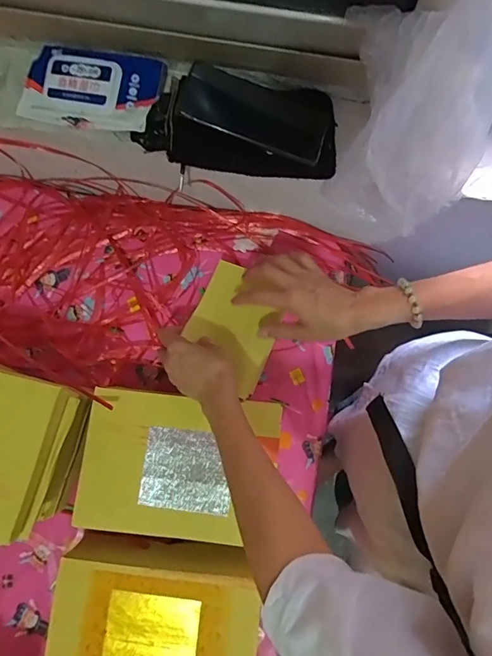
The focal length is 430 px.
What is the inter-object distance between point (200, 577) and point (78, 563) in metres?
0.140

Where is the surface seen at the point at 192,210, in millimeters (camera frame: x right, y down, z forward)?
(-78, -172, 626)

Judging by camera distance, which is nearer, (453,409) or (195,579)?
(453,409)

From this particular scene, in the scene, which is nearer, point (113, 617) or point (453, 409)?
point (453, 409)

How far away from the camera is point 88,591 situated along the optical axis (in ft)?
1.565

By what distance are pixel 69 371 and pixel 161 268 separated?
7.63 inches

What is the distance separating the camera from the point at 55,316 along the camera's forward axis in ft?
2.042

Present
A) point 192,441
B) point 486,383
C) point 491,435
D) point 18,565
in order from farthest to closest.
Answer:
point 18,565
point 192,441
point 486,383
point 491,435

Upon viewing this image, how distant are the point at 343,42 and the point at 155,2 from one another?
0.206 meters

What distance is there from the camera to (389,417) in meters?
0.457

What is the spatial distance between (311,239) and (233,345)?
8.00 inches

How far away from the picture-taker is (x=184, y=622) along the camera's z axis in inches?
18.62

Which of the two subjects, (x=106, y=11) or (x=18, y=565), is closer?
(x=106, y=11)

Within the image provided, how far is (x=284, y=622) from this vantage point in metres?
0.263

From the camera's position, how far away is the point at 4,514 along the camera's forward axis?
16.48 inches

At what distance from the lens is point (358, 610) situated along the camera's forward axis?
26.3 centimetres

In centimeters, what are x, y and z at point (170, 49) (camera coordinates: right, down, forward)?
(-8.9, -32.8, 50.3)

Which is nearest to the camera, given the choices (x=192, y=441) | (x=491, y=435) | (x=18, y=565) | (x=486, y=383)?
(x=491, y=435)

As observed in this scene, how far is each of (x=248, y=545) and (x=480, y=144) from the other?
395 mm

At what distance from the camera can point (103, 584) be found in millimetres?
479

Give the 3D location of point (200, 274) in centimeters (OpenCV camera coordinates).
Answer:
(-6.8, -7.9, 63.2)

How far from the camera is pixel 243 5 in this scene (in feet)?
1.454

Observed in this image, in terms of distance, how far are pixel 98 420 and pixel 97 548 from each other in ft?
0.499
